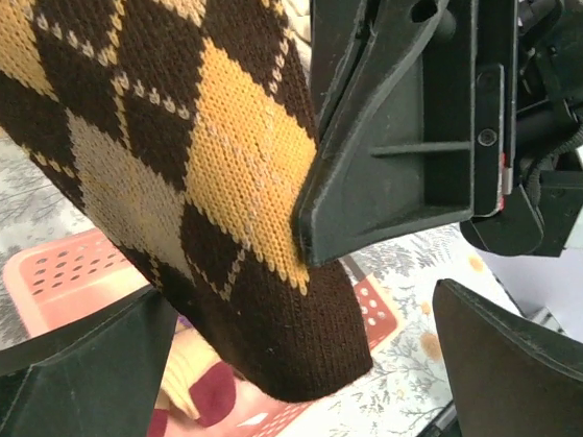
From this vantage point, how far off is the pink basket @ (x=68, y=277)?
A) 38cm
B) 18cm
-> A
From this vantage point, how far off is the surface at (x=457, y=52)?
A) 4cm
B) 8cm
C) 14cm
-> C
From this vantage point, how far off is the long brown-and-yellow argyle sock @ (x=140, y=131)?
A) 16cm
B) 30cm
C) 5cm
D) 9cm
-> D
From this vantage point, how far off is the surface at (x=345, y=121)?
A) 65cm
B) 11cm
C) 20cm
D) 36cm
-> B
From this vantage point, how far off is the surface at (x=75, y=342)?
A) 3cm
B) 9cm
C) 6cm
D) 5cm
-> B
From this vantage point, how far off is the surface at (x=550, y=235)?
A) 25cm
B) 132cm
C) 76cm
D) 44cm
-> A
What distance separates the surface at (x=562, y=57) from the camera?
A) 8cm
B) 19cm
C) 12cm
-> B
